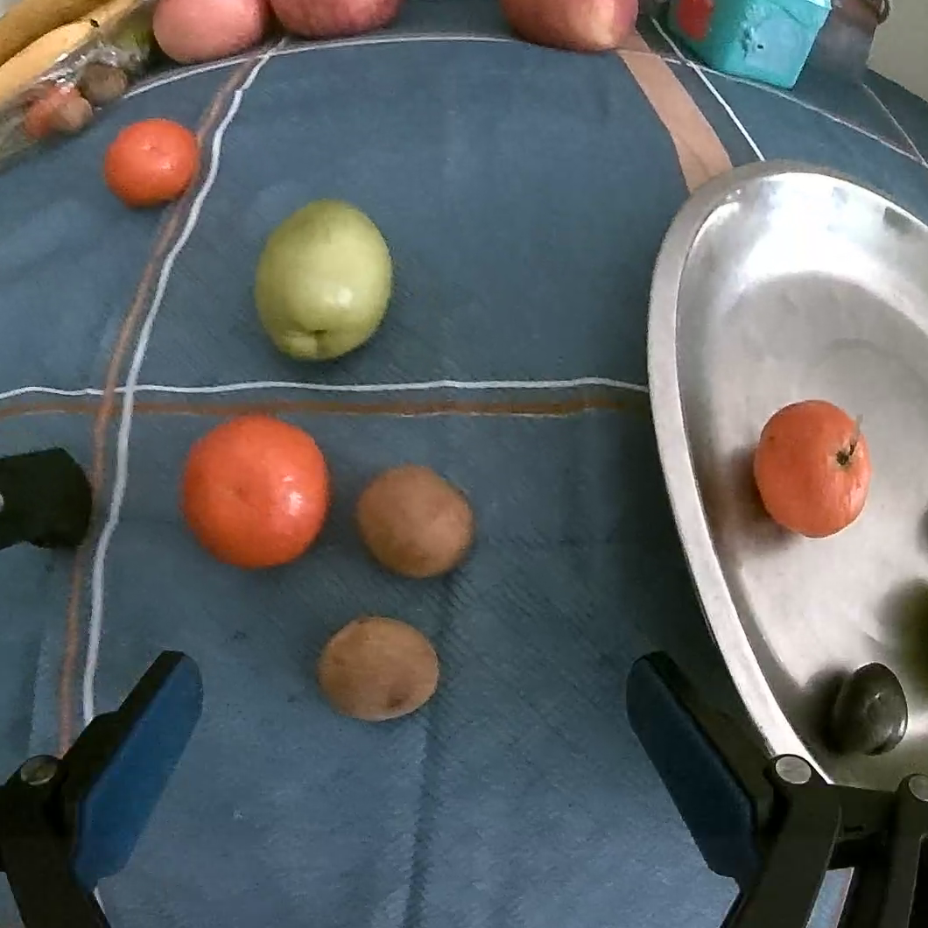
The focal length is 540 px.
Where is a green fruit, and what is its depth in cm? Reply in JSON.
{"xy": [323, 267], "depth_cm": 12.2}
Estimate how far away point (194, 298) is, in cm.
15.9
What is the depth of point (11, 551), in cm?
14.0
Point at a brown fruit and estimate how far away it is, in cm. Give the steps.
Location: (376, 670)
Edge pixels: (318, 669), (438, 669)
Size in the image = 438 - 318 = 120 px
Physical size: about 2.6 cm
Depth = focal length * physical size / size in the image = 540 * 2.6 / 120 = 11.7 cm
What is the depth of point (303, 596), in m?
0.13
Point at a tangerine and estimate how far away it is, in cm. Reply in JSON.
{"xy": [255, 495], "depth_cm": 11.1}
